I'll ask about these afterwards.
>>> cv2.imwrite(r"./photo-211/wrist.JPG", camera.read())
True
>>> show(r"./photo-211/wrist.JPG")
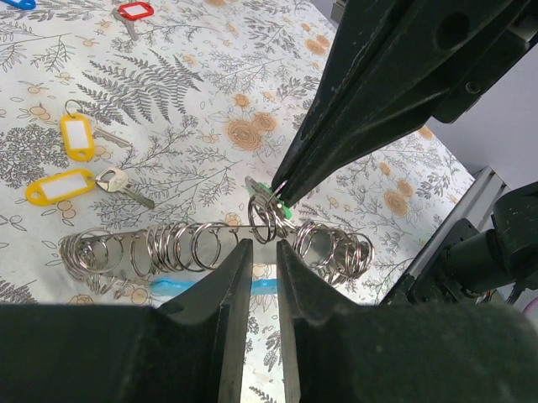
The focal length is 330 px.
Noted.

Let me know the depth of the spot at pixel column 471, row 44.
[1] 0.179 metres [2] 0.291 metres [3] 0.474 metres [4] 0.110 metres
4
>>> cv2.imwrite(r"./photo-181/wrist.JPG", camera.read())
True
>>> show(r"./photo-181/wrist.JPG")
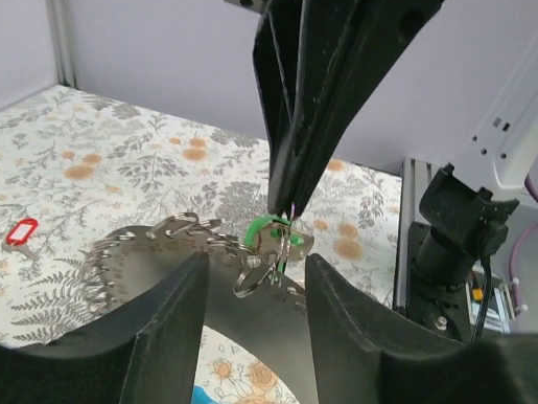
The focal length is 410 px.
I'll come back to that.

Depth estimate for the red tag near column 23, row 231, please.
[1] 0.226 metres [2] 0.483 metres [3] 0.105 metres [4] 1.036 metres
2
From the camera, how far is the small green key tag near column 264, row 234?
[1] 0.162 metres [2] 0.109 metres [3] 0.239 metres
1
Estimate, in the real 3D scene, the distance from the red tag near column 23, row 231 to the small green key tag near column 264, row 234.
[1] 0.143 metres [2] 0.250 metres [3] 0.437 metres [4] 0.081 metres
3
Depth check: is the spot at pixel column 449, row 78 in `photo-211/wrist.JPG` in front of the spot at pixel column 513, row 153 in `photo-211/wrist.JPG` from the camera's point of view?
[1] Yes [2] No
1
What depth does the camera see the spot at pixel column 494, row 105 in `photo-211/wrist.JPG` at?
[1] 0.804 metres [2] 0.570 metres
2
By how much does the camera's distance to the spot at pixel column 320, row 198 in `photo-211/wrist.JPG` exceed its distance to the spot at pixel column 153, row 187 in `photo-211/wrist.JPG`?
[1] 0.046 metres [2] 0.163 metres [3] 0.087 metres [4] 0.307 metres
3
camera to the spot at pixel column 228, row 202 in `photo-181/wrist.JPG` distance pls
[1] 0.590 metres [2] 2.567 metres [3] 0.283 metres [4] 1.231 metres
1
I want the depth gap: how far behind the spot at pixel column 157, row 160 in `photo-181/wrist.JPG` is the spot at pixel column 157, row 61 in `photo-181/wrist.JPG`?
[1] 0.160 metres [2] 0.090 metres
1
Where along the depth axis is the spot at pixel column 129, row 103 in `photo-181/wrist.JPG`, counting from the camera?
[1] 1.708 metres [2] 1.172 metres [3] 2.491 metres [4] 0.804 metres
4
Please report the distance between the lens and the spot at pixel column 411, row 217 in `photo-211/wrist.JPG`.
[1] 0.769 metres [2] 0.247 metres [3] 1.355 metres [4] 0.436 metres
4
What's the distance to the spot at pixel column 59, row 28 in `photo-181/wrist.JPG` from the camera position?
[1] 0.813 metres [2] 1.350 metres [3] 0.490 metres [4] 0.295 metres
1
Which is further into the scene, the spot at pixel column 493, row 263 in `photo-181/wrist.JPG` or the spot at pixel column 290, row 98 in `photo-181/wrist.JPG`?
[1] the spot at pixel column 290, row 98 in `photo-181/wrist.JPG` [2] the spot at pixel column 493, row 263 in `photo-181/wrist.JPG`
2
